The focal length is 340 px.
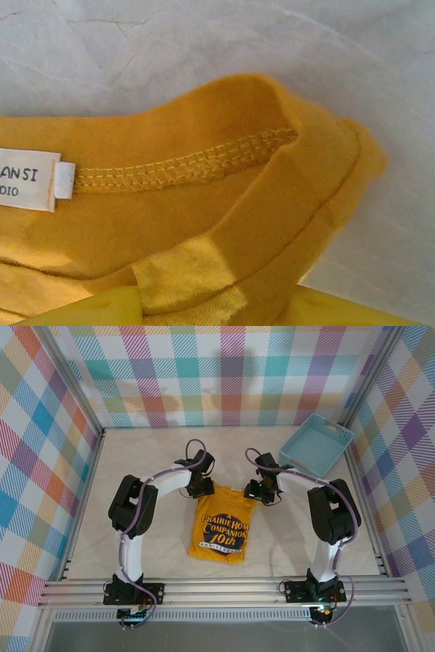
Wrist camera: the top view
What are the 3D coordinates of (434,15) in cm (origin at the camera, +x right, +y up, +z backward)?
(4.5, 3.1, -7.3)

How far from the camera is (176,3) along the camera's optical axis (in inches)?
3.54

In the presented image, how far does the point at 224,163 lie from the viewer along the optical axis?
3.47 inches

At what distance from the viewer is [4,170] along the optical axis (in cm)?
9.6

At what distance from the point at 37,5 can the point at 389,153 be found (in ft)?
0.360

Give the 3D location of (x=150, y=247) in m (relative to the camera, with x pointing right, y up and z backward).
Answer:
(-0.019, -0.024, -0.093)

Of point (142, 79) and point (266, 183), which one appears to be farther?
point (142, 79)

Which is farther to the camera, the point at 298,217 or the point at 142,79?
the point at 142,79

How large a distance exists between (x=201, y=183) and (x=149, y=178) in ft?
0.049

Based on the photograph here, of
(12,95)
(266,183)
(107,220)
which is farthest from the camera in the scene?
(12,95)

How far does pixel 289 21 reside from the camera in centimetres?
8.2

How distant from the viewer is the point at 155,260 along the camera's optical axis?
0.274 ft

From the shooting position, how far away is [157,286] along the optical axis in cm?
8.4

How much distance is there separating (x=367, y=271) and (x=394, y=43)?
0.190 feet

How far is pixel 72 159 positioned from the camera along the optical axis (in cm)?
9.8

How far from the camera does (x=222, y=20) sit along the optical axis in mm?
87

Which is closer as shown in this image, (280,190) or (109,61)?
(280,190)

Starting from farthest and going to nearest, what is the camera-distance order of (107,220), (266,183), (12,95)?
(12,95) → (107,220) → (266,183)

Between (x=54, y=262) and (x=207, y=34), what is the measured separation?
79 millimetres

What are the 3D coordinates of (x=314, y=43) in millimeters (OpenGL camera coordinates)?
(23, 28, -82)

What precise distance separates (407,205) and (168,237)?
0.061m

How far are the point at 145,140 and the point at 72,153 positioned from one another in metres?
0.023

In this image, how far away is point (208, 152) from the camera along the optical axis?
0.089 m
